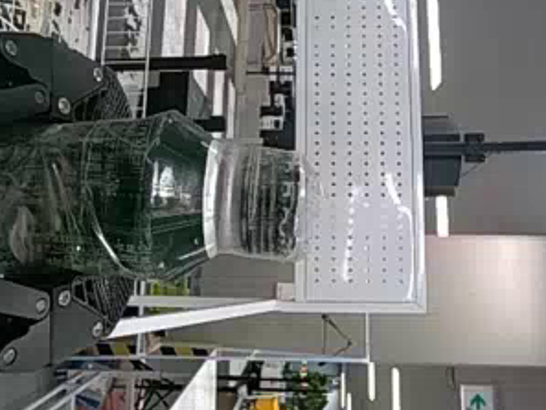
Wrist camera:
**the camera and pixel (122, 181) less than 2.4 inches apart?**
No.

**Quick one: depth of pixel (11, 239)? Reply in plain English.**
It's 5.0 inches away.

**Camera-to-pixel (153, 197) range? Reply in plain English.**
Looks like 4.5 inches.

